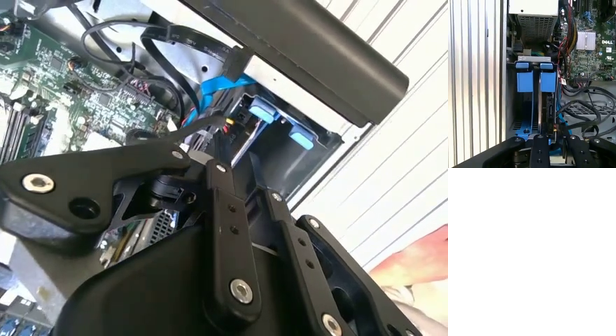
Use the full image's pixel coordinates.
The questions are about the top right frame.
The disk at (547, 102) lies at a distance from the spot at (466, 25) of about 11 in.
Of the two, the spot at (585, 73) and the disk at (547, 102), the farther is the spot at (585, 73).
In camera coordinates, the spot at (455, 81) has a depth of 13 in.
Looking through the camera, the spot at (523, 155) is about 4 in away.
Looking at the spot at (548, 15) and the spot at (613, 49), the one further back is the spot at (613, 49).
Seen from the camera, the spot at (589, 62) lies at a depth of 13 in.
